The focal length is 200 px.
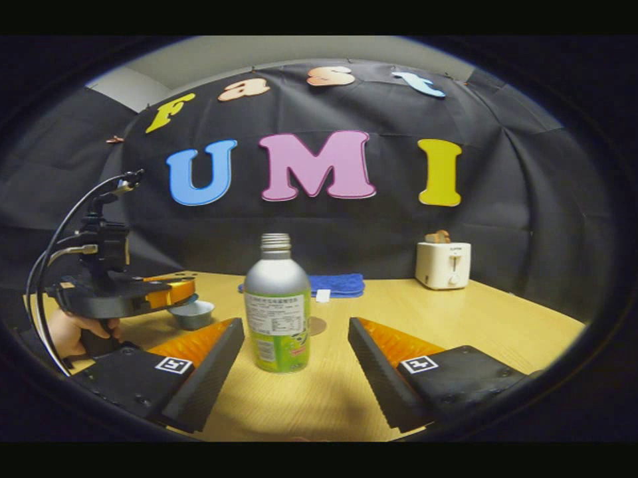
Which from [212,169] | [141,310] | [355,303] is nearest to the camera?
[141,310]

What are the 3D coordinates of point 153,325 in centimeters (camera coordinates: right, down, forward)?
(-30.6, 17.9, 23.9)

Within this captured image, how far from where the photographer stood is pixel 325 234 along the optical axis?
66.1 cm

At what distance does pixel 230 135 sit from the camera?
0.617m

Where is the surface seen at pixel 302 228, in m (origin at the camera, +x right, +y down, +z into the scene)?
(-0.055, -0.041, 0.661)

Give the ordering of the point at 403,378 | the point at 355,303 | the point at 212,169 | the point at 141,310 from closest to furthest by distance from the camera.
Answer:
1. the point at 403,378
2. the point at 141,310
3. the point at 355,303
4. the point at 212,169

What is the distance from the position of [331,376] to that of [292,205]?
0.571 meters

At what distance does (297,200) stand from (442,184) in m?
0.542

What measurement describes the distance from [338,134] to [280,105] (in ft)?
0.907

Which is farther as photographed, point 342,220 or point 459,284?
point 342,220

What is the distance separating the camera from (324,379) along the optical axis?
172 mm

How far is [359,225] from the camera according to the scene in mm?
651

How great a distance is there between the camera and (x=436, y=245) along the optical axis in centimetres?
50.3

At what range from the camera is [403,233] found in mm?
643

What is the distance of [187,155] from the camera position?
60.3 cm

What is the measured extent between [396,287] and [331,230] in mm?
292

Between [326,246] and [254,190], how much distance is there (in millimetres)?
325

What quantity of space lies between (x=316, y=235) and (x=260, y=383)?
54.5 cm

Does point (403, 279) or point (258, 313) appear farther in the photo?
point (403, 279)

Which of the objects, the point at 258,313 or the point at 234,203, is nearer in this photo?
the point at 258,313

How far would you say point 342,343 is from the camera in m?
0.260

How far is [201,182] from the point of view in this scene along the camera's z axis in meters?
0.633

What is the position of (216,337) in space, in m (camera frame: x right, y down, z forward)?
(-0.064, 0.071, 0.100)
